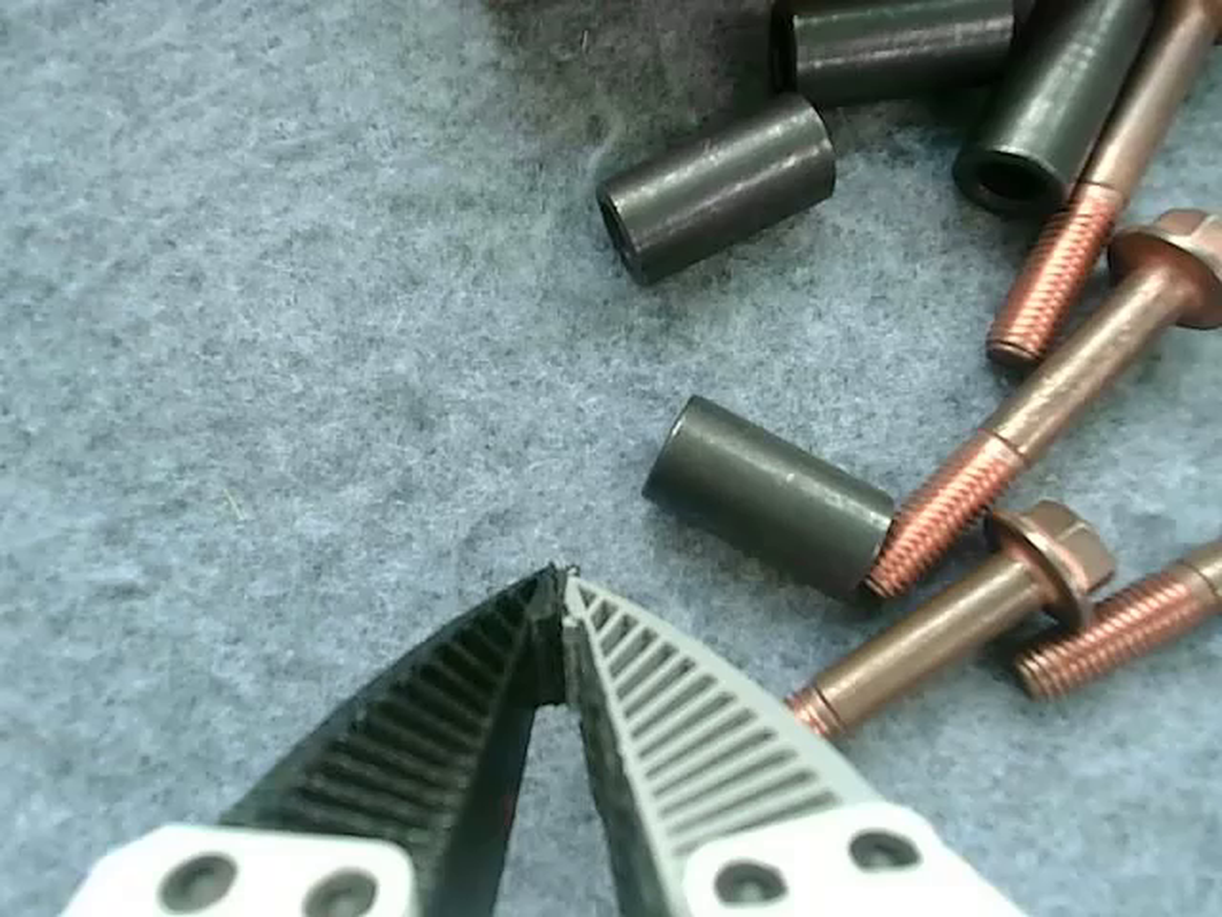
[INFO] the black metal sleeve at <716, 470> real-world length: 3 cm
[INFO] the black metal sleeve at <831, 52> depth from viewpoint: 13 cm
